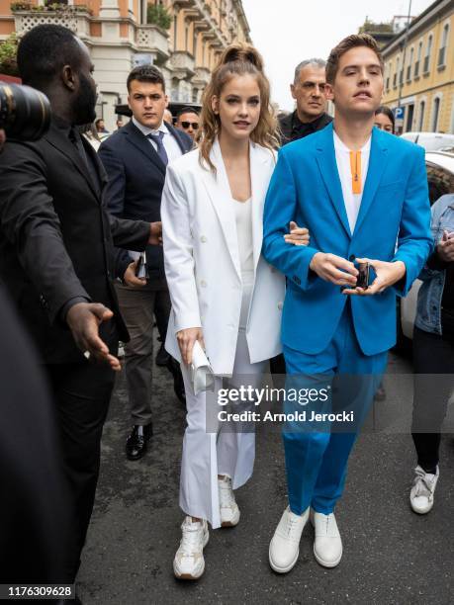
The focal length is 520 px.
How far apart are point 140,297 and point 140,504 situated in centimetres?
121

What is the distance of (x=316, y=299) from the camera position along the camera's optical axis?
2.23 metres

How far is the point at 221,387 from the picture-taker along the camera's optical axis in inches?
96.3

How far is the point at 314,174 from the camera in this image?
6.96 ft

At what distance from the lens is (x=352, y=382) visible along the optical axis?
234cm

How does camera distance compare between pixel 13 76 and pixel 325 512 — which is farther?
pixel 13 76

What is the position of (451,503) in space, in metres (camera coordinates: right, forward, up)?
(1.17, 2.72, -1.05)

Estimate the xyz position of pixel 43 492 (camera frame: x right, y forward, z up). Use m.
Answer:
(-0.25, 0.71, -0.26)

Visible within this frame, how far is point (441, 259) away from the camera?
2436 mm

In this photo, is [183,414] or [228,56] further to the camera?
[183,414]

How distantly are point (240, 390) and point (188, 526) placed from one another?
2.13 feet

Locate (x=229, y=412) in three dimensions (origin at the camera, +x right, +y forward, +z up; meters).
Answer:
(0.01, 2.59, -0.55)

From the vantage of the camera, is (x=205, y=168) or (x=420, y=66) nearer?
(x=205, y=168)

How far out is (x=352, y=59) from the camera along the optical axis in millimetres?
2082

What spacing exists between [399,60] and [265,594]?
4959 cm

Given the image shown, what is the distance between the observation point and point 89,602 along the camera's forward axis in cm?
209

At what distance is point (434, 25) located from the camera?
1364 inches

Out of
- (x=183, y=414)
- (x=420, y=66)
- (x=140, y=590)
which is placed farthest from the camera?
(x=420, y=66)

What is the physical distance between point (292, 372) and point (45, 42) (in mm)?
1590

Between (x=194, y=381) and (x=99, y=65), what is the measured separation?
2236 cm

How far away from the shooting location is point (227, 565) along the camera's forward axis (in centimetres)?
229

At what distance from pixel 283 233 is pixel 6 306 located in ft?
5.32

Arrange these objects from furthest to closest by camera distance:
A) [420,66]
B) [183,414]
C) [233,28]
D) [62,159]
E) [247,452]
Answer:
[233,28]
[420,66]
[183,414]
[247,452]
[62,159]
